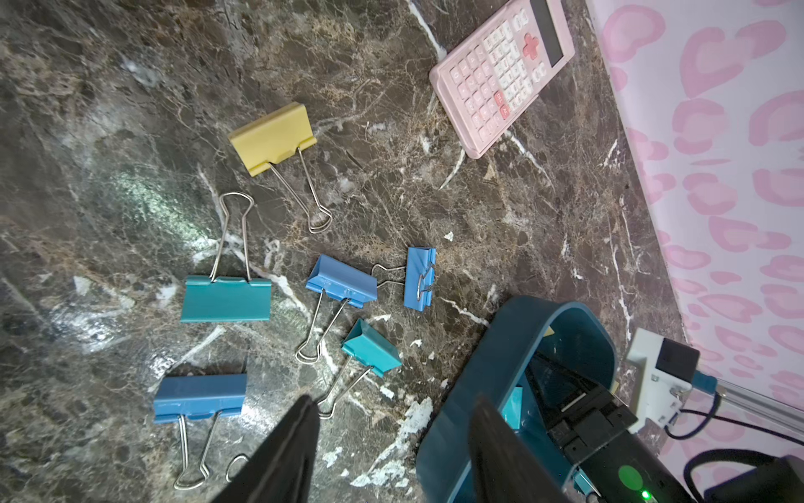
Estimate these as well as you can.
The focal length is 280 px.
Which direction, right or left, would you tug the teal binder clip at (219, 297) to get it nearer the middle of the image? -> right
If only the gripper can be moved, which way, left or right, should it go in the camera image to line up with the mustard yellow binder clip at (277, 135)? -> left
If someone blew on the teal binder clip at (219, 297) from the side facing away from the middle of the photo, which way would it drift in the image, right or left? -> right
